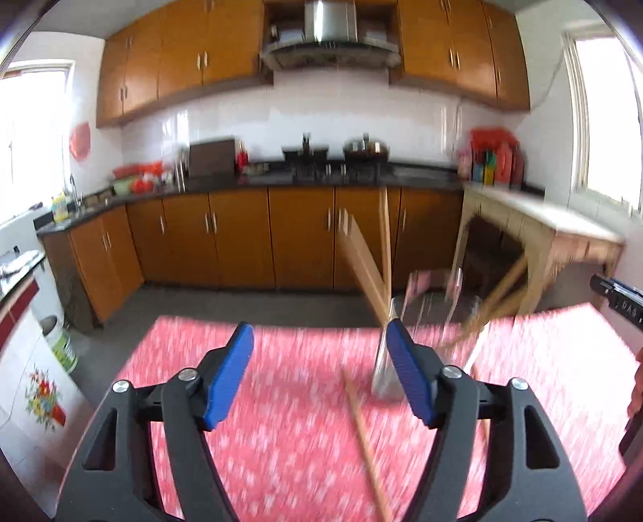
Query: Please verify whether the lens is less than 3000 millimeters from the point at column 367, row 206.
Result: yep
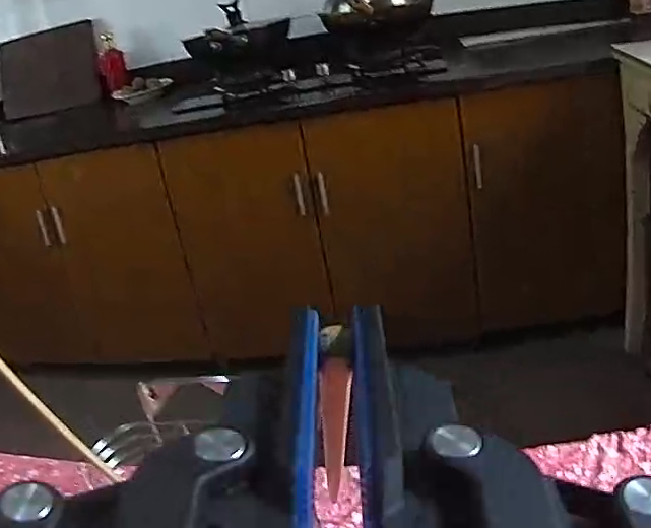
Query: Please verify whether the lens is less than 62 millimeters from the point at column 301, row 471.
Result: nope
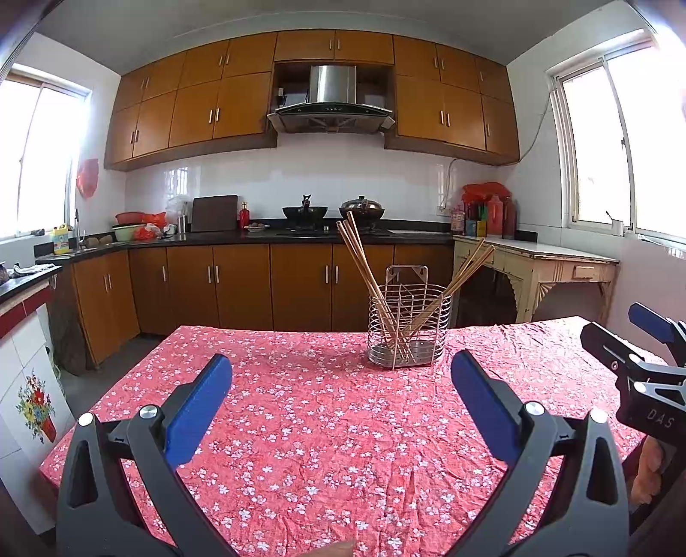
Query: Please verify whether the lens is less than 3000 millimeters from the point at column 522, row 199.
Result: yep
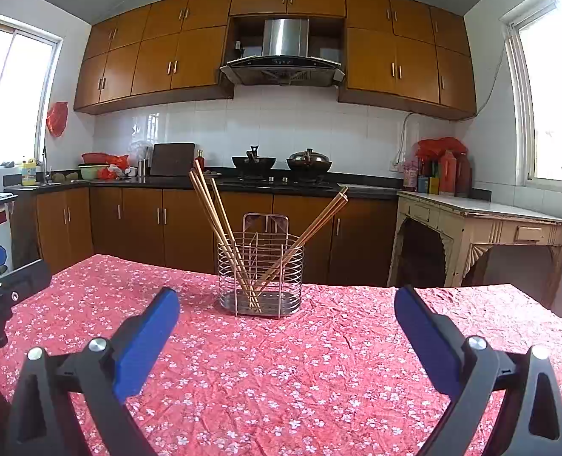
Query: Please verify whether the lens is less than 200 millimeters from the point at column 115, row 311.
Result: nope
